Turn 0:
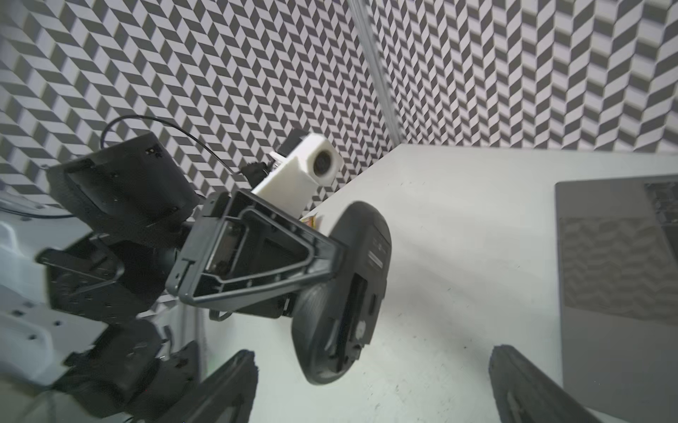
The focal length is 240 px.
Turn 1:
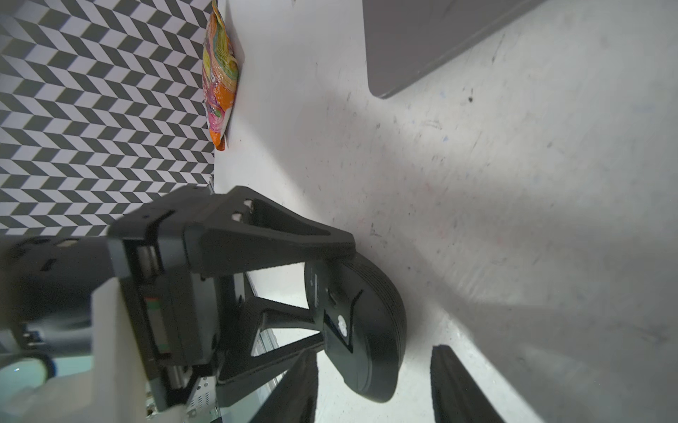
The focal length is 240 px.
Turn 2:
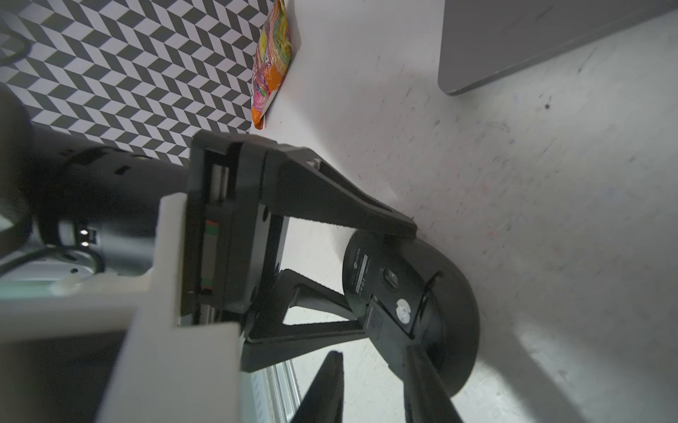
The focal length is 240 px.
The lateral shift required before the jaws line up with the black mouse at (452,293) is 4.1 centimetres right.
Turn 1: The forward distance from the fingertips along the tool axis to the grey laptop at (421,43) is 6.1 centimetres.
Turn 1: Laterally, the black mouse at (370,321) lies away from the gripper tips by 0.6 centimetres right.
